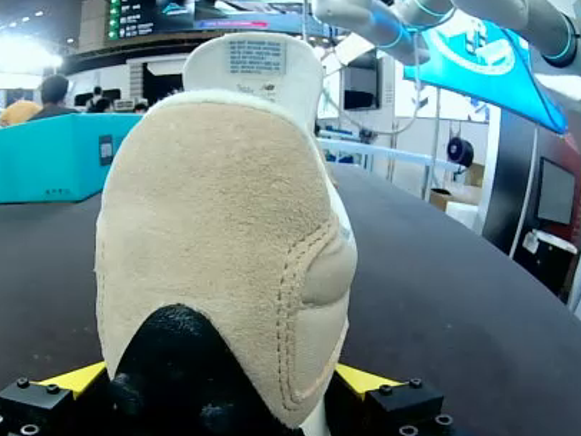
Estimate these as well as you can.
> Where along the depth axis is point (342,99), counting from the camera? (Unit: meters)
5.37m
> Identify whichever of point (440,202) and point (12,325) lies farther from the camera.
Point (440,202)
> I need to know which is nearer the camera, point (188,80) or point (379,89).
Point (188,80)
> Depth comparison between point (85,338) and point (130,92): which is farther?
Point (130,92)
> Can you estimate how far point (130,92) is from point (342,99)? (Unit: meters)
4.38m
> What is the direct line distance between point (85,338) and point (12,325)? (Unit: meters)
0.06m
